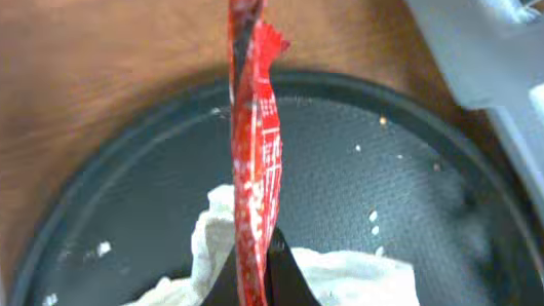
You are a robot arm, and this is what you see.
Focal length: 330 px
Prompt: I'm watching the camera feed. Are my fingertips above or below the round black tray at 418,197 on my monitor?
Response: below

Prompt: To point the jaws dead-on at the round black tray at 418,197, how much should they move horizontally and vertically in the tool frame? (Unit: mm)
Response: 110 millimetres right, then 77 millimetres down

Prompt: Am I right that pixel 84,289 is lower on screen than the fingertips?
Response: yes

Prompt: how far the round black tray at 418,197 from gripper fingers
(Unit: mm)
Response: 180 millimetres

